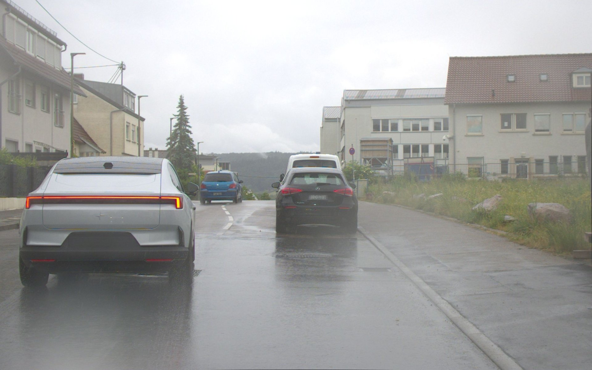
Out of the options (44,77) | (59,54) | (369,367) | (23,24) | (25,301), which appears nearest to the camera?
(369,367)

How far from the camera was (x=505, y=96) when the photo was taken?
256ft

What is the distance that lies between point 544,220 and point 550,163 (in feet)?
198

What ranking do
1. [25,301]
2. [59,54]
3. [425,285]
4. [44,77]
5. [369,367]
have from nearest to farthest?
[369,367] < [25,301] < [425,285] < [44,77] < [59,54]

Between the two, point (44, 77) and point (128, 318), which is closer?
point (128, 318)

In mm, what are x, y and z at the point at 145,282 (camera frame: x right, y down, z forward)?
(-1599, 1083, 11356)

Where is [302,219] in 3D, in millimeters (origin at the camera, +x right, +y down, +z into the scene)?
(192, 816, 22396)

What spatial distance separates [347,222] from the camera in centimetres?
2235

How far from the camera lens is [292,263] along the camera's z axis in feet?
73.6

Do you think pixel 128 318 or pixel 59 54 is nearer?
pixel 128 318

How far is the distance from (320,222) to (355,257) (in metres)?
1.05

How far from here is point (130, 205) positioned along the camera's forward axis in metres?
11.4

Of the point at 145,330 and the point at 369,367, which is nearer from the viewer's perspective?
the point at 369,367

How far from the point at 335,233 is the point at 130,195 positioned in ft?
40.8

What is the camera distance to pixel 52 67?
52716mm

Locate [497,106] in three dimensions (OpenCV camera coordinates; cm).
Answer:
(1504, -549, 7802)

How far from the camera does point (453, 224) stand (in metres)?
24.5

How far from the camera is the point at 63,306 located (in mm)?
11381

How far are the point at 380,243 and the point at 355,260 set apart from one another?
2464 mm

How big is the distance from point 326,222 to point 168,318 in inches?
449

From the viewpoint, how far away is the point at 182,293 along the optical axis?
11532mm

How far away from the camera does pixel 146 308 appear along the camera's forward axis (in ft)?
36.6

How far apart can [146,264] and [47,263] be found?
1.05 meters
